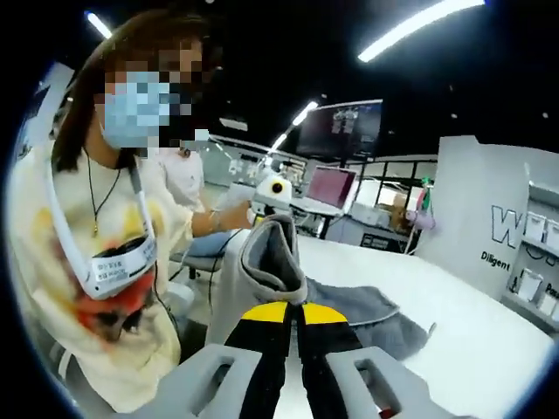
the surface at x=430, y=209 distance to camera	207 cm
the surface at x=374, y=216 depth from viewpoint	237 cm
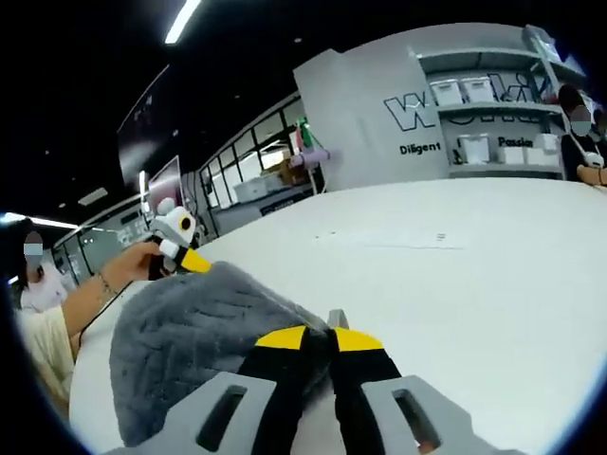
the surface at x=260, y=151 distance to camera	436 cm
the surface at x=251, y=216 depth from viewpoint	227 cm
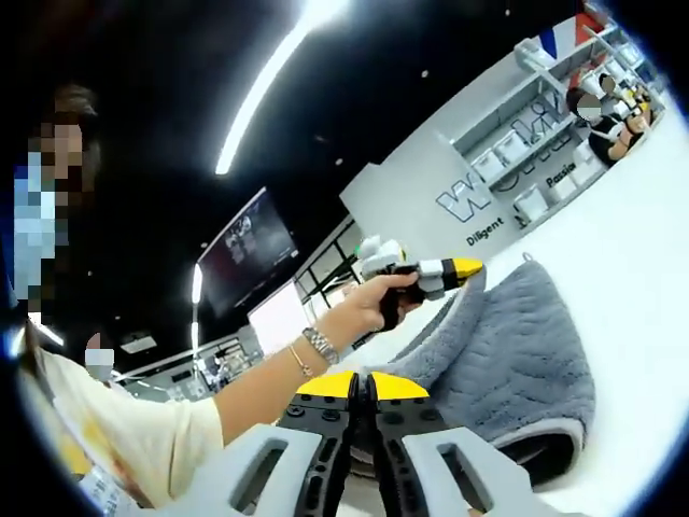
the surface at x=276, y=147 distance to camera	207 cm
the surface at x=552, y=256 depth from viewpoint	32 cm
